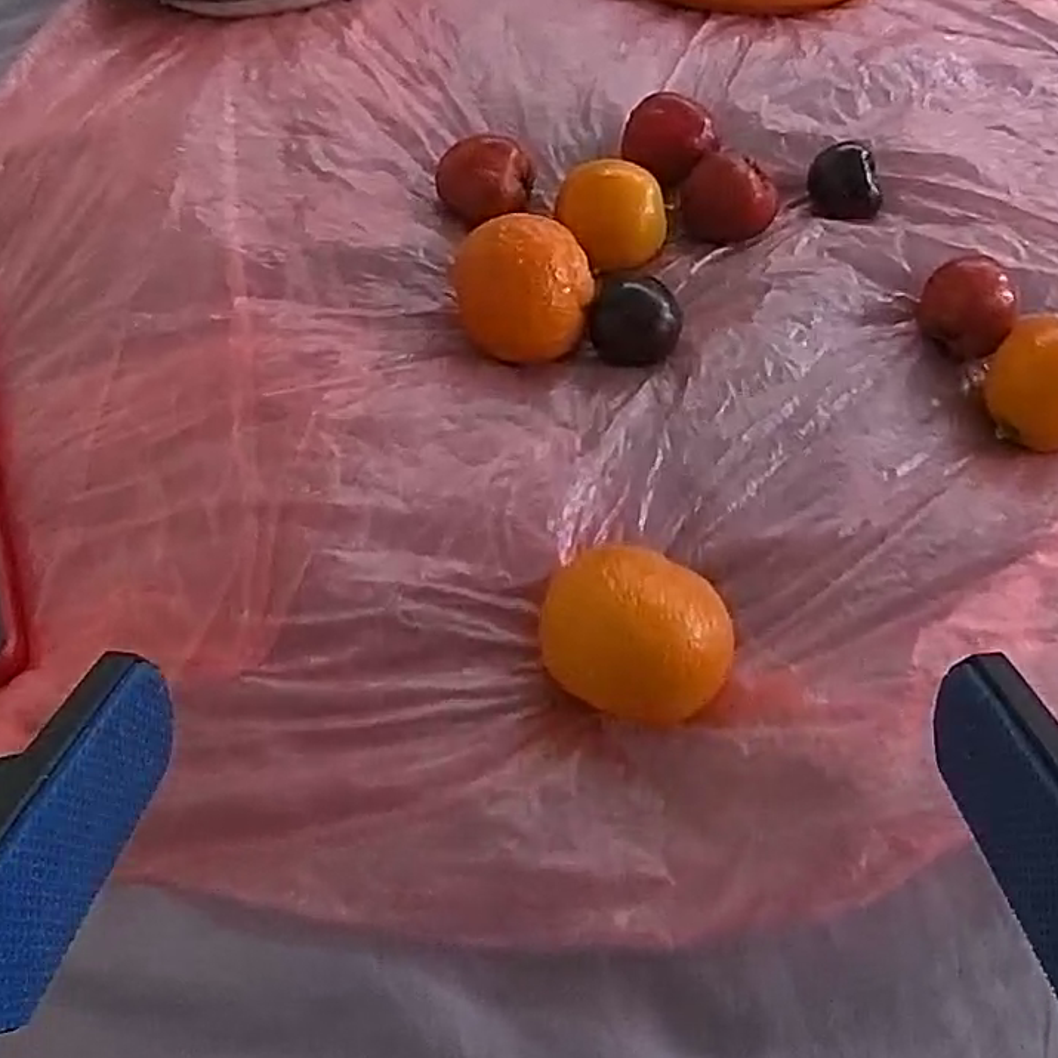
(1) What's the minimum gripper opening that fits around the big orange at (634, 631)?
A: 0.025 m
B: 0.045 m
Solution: B
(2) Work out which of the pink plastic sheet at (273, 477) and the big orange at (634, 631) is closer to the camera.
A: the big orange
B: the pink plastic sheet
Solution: A
